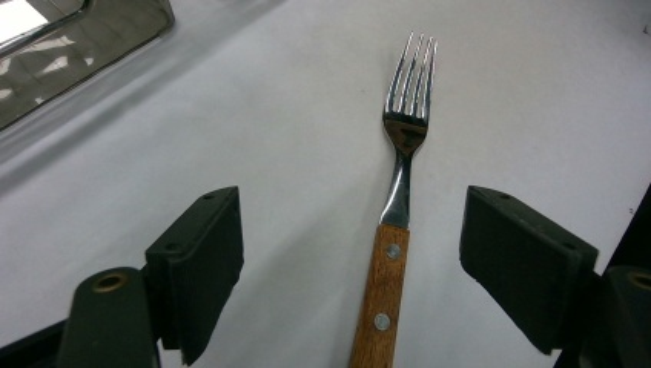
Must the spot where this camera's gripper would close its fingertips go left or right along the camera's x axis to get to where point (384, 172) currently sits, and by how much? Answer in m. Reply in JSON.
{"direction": "right", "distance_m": 0.018}

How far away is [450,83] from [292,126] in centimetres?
9.4

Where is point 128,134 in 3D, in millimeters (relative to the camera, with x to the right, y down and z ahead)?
(-88, -22, 149)

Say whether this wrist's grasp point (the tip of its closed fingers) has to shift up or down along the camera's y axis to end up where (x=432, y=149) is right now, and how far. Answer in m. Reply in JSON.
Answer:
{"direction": "up", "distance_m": 0.024}

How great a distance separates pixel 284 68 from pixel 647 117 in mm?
214

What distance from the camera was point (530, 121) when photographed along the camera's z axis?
0.182 m

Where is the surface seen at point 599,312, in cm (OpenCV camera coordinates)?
(5.0, 2.3, 5.9)

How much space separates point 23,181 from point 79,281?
0.163ft

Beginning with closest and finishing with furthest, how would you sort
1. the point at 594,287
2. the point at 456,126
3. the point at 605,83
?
the point at 594,287
the point at 456,126
the point at 605,83

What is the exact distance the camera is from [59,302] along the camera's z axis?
12.0 cm

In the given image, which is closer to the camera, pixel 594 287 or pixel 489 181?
pixel 594 287

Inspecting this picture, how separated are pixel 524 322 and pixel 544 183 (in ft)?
0.390

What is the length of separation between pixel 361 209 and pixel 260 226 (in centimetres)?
4.5

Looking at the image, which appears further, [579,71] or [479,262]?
[579,71]

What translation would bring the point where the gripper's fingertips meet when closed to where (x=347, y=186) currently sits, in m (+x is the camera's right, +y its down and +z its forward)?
(0.000, -0.005, 0.041)

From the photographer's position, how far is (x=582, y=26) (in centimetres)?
22.2

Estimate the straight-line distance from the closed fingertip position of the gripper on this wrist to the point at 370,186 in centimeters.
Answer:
4.4

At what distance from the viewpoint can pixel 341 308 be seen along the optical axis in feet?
0.432

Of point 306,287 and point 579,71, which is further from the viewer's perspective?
point 579,71

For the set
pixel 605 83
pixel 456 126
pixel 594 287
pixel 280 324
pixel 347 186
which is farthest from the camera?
pixel 605 83

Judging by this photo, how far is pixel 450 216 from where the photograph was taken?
154mm

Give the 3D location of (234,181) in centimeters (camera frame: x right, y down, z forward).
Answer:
(-4.0, -0.1, 14.7)

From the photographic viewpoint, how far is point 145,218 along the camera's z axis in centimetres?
13.5

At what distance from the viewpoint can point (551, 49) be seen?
208 mm

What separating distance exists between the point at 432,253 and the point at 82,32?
0.576 feet

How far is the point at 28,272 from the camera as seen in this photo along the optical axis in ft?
0.400

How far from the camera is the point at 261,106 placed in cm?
16.4
